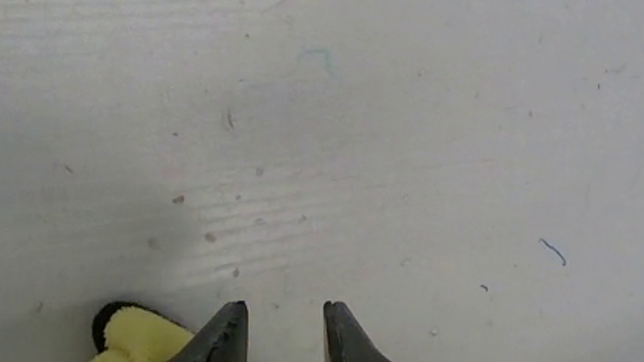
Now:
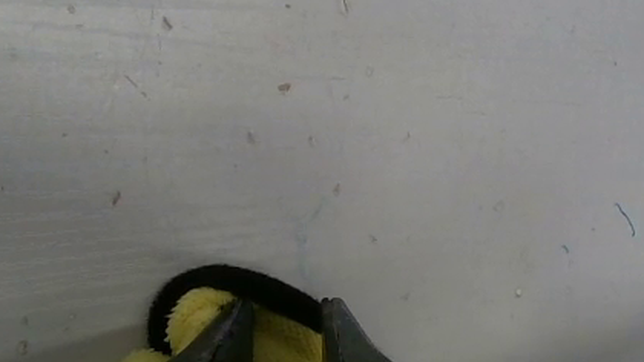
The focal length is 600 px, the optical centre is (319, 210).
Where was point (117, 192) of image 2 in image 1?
[41, 304]
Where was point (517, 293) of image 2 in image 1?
[432, 333]
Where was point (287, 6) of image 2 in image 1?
[176, 135]
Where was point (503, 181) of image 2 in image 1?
[409, 240]
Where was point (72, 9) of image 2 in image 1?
out of view
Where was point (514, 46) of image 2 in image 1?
[411, 122]
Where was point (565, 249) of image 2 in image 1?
[483, 288]
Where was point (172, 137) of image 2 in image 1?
[83, 256]
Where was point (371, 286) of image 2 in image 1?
[279, 345]
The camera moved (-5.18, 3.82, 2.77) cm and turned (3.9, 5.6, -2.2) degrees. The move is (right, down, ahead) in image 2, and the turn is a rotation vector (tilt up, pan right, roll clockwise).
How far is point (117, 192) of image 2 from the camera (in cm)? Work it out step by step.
Match in image 1: (41, 304)
Lens distortion: small
With the camera's turn undone = (41, 304) rotated by (-3.9, -5.6, 2.2) degrees = (-43, 340)
Shift in x = -43 - 117 = -160 px
Pixels from centre = -43 - 319 = -362 px
Depth = (focal length * move right - pixels from centre * move ahead) / shift = (600 * (-5.18) - (-362) * 2.77) / (-160) = (-3108 - (-1002.74)) / (-160) = -2105.26 / (-160) = 13.2 cm
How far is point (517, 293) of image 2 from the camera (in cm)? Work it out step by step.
Match in image 1: (432, 333)
Lens distortion: small
With the camera's turn undone = (432, 333) rotated by (-3.9, -5.6, 2.2) degrees = (368, 377)
Shift in x = 368 - 517 = -149 px
Pixels from centre = 368 - 319 = 49 px
Depth = (focal length * move right - pixels from centre * move ahead) / shift = (600 * (-5.18) - 49 * 2.77) / (-149) = (-3108 - 135.73) / (-149) = -3243.73 / (-149) = 21.8 cm
